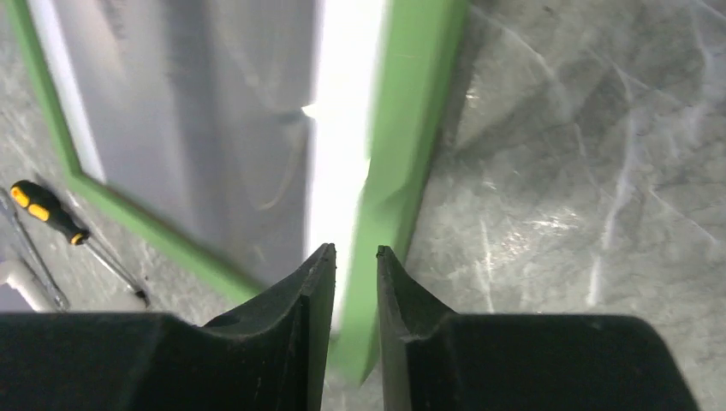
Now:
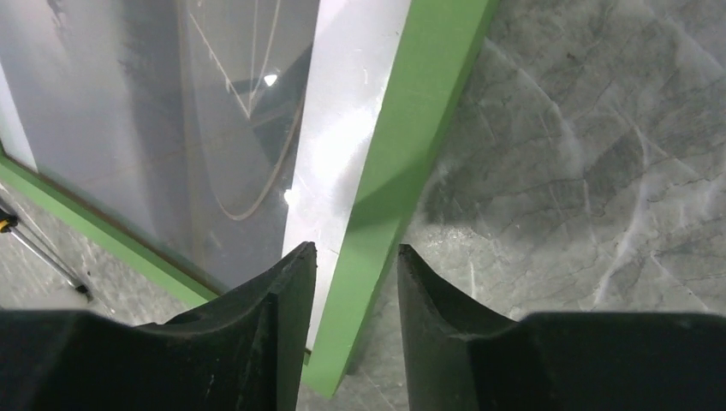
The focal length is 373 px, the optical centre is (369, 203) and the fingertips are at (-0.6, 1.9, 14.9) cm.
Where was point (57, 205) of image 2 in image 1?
[121, 215]
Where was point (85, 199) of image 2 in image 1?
[143, 206]
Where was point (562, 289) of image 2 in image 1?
[571, 238]
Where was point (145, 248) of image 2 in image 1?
[192, 248]
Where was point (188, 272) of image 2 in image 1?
[230, 267]
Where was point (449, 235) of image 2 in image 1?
[459, 195]
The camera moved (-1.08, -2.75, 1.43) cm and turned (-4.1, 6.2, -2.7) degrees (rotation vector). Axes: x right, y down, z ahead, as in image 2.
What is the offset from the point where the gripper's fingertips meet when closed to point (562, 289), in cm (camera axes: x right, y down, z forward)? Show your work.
Match in image 1: (571, 238)
Lens distortion: small
Without the rotation = (571, 238) rotated by (4.1, -6.2, 2.7) degrees = (520, 218)
Parallax in y = 218 − 289 = -71 px
Pixels from centre = 218 − 203 = 15 px
Depth = (focal length × move down − pixels from centre × move ahead) ÷ parallax = (373 × (-2.75) − 15 × 1.43) ÷ (-71) = (-1025.75 − 21.45) ÷ (-71) = -1047.2 ÷ (-71) = 14.7 cm
Right of the camera = (x − centre x) × depth ÷ focal length = (562 − 369) × 14.7 ÷ 373 = 7.6 cm
Down from the camera = (y − centre y) × depth ÷ focal length = (289 − 203) × 14.7 ÷ 373 = 3.4 cm
Offset = (right, down, depth) − fingertips = (7.6, 3.4, 14.7) − (-0.6, 1.9, 14.9) = (8.2, 1.5, -0.2) cm
Between the fingers? no
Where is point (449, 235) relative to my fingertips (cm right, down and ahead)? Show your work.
Match in image 1: (459, 195)
Lens distortion: small
Without the rotation = (459, 195) rotated by (4.1, -6.2, 2.7) degrees = (418, 172)
Parallax in y = 172 − 235 = -63 px
Pixels from centre = 172 − 203 = -31 px
Depth = (focal length × move down − pixels from centre × move ahead) ÷ parallax = (373 × (-2.75) − (-31) × 1.43) ÷ (-63) = (-1025.75 − (-44.33)) ÷ (-63) = -981.42 ÷ (-63) = 15.6 cm
Right of the camera = (x − centre x) × depth ÷ focal length = (449 − 369) × 15.6 ÷ 373 = 3.3 cm
Down from the camera = (y − centre y) × depth ÷ focal length = (235 − 203) × 15.6 ÷ 373 = 1.3 cm
Offset = (right, down, depth) − fingertips = (3.3, 1.3, 15.6) − (-0.6, 1.9, 14.9) = (3.9, -0.6, 0.7) cm
Between the fingers? maybe
